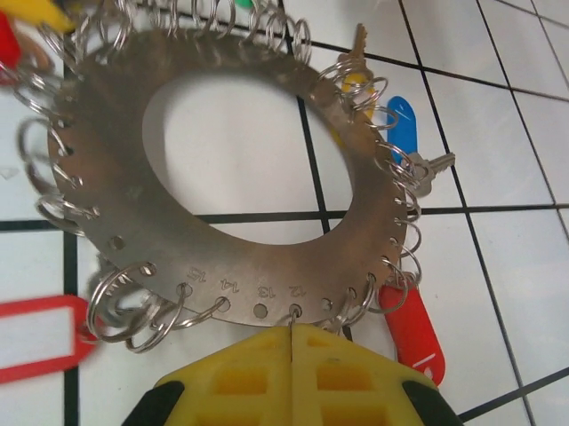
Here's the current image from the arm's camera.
the red tag at (x=411, y=329) camera depth: 154mm
the spot at (x=380, y=198) camera range: 166mm
line length the red tag at (x=411, y=329) to the spot at (x=159, y=96): 146mm
farther object (the spot at (x=159, y=96) | the spot at (x=366, y=156)): The spot at (x=366, y=156)
the spot at (x=295, y=64) to the spot at (x=366, y=156) straight line: 59mm
the spot at (x=125, y=393) to the spot at (x=118, y=348) dist: 14mm
the spot at (x=125, y=393) range from camera: 108mm
line length the spot at (x=196, y=15) to the spot at (x=380, y=198): 122mm
